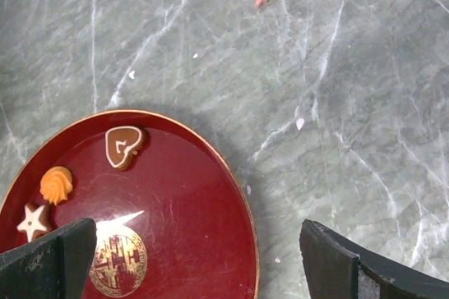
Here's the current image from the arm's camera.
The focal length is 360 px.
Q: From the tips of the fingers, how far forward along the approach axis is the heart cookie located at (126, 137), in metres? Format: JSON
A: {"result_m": 0.190}
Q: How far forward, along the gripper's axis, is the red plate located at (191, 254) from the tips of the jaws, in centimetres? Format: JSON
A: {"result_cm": 8.2}
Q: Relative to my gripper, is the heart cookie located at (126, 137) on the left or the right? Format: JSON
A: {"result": "left"}
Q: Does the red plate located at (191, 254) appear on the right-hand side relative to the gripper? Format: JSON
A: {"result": false}
